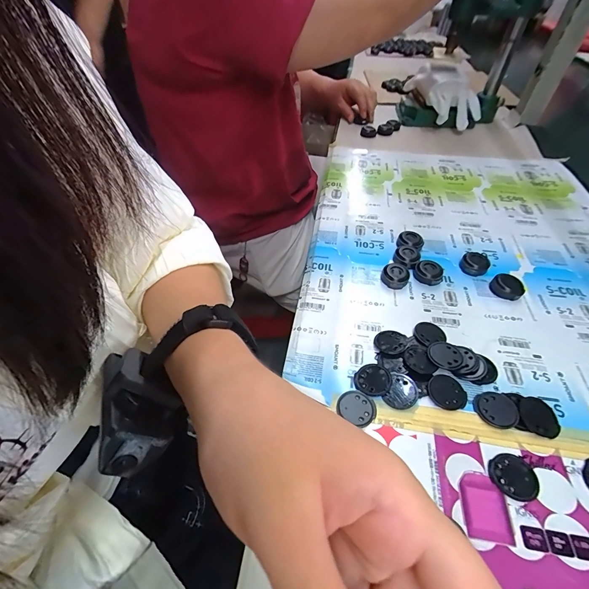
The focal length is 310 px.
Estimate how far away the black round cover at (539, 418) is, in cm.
24.9
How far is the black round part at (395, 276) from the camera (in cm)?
35.0
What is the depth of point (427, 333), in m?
0.297
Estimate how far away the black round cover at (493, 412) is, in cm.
25.3
